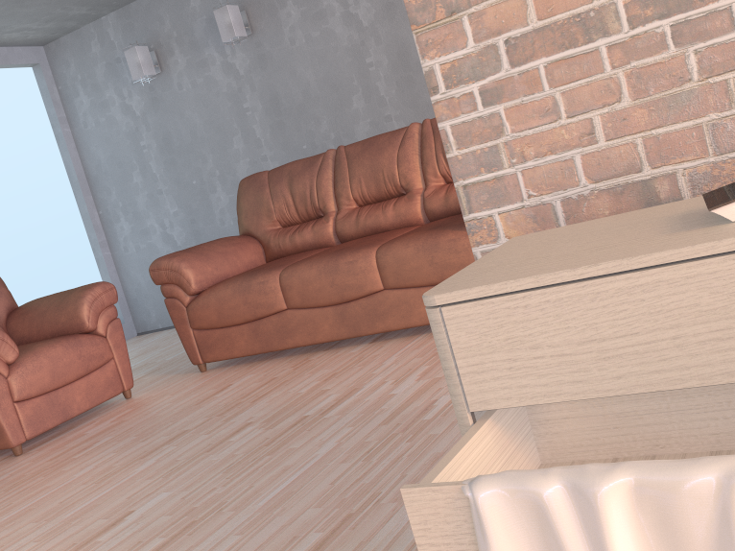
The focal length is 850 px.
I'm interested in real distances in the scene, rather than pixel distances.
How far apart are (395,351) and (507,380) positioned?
266cm

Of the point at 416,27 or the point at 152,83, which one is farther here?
the point at 152,83

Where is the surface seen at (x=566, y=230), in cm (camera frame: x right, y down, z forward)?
(31, -7, 132)

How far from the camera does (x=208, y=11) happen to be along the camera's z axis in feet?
19.9

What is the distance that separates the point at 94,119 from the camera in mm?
6822

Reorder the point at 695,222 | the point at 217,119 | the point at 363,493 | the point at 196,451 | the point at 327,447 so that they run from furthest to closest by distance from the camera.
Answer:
the point at 217,119 > the point at 196,451 > the point at 327,447 > the point at 363,493 > the point at 695,222

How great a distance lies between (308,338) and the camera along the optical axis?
4.16 meters

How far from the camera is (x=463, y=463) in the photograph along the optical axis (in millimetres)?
1025

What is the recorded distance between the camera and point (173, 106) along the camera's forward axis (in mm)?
6416

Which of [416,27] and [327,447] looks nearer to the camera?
[416,27]

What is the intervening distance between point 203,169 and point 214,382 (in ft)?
8.61

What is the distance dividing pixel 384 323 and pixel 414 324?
0.50 ft

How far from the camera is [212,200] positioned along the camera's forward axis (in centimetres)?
646

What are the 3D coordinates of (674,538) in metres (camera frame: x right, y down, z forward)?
(0.28, 0.24, 0.78)

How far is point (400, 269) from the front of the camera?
3.80m

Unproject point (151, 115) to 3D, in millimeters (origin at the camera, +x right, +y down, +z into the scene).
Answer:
(-1658, -1224, 6538)

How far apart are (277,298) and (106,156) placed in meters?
3.32

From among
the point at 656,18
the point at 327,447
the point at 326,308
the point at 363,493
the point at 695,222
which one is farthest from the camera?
the point at 326,308

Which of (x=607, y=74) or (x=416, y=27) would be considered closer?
(x=607, y=74)

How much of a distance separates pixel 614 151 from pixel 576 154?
0.21 ft

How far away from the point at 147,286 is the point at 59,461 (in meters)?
3.59

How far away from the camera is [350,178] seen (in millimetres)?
4645

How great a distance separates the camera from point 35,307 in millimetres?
4512
